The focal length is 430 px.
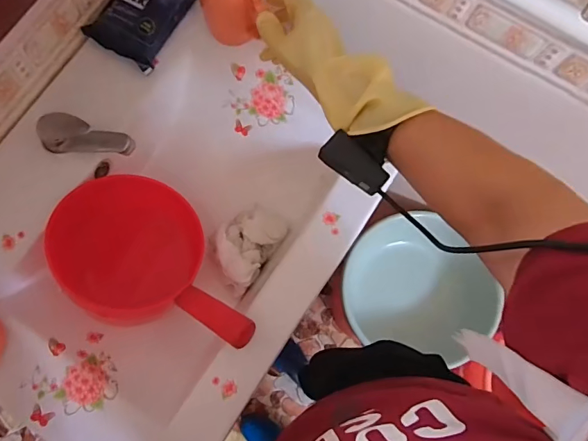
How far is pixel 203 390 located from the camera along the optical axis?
491 millimetres

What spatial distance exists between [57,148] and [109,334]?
10.03 inches

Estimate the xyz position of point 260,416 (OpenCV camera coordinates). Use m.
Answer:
(-0.104, 0.601, 1.284)

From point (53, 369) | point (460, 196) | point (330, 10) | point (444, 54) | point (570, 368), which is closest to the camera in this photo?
point (570, 368)

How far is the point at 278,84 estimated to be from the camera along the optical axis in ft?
1.992

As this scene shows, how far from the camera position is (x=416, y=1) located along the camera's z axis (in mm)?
642

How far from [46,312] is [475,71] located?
0.695 meters

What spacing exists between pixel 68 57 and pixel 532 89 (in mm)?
652

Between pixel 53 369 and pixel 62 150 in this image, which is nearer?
pixel 53 369

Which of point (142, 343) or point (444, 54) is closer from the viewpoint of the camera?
point (142, 343)

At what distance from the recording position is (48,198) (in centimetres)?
61.4

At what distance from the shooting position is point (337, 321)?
1.403m

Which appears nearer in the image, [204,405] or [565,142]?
[204,405]

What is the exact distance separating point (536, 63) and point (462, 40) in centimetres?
10.2

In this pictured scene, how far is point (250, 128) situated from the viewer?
25.41 inches

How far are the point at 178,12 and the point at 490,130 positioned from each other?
526 millimetres

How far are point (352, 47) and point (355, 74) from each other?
554 millimetres

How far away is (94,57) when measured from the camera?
1.871ft

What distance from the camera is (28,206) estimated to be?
587mm

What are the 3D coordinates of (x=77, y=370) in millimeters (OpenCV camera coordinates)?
(-261, 181, 486)

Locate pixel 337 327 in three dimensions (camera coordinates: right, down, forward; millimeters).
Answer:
(134, 348, 1400)

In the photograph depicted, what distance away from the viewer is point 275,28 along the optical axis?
19.98 inches

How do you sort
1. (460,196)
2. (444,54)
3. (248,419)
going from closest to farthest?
(460,196) < (444,54) < (248,419)
